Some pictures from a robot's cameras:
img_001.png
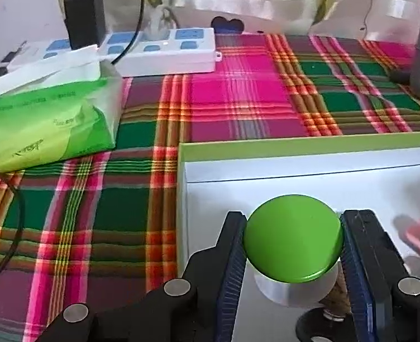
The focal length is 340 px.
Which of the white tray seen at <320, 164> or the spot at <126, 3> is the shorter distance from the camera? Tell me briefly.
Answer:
Should be the white tray seen at <320, 164>.
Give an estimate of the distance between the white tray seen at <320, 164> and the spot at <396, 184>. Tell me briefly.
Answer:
Looks like 6.2 cm.
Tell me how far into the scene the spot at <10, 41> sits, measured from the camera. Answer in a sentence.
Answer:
Its depth is about 44.9 cm.
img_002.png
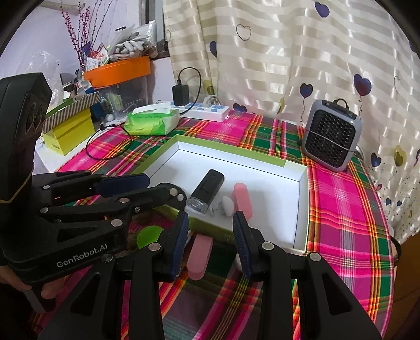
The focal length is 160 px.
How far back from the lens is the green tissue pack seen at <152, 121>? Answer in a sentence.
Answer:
It's 35.8 cm away.
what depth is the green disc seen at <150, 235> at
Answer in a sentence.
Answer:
I'd estimate 15.3 cm.
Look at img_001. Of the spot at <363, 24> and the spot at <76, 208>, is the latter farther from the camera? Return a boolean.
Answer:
false
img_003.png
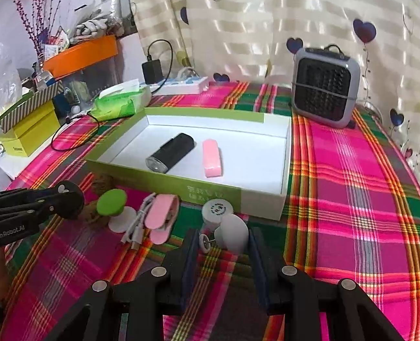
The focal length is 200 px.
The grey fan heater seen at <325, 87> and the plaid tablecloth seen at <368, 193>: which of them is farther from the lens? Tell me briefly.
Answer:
Probably the grey fan heater.
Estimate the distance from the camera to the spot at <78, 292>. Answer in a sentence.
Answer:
It's roughly 12.9 cm from the lens.
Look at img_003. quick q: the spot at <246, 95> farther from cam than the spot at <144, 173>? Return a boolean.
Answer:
true
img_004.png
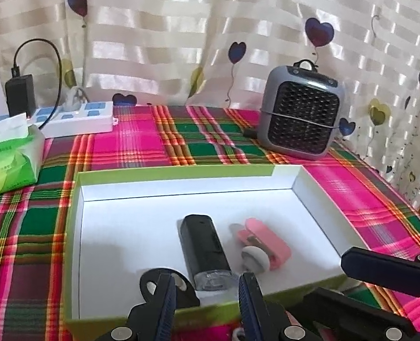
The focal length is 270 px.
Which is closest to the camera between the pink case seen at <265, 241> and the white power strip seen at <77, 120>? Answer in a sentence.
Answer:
Pretty sure it's the pink case.
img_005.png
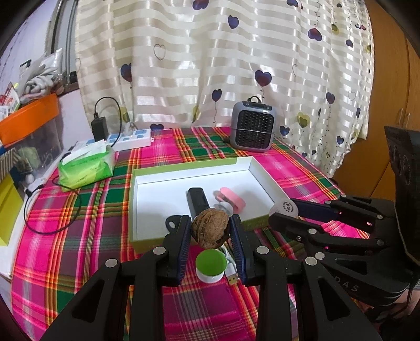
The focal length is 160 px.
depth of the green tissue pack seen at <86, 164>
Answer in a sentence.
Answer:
The green tissue pack seen at <86, 164> sits about 27.0 cm away.
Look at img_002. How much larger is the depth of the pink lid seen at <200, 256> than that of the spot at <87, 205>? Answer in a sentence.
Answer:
My estimate is 6.3 cm.
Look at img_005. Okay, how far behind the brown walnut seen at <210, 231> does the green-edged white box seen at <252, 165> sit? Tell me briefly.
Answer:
23.1 cm.
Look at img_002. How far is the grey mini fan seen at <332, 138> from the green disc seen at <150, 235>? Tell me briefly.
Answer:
approx 34.3 cm
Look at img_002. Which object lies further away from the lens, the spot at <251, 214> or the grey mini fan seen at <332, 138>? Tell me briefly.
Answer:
Farther: the grey mini fan seen at <332, 138>
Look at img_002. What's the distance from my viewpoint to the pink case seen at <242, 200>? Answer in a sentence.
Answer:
It's 19.6 cm away.
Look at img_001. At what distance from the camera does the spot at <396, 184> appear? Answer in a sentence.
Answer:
The depth is 23.0 cm.
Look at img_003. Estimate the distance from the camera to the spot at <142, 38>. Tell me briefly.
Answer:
Looks like 49.3 cm.
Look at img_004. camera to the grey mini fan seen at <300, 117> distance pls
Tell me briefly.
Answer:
37.1 cm from the camera.
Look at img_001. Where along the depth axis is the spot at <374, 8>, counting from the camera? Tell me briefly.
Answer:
Around 41.1 cm.
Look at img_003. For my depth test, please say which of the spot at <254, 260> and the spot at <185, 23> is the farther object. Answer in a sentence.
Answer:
The spot at <185, 23> is deeper.
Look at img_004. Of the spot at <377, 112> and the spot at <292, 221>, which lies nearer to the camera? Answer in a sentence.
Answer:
The spot at <292, 221> is in front.
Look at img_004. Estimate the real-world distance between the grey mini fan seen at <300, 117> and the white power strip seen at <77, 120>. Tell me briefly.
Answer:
Somewhere around 32.2 cm.
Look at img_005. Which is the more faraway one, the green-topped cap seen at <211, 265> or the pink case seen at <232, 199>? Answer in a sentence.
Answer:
The pink case is further.
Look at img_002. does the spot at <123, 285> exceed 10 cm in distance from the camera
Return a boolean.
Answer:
false
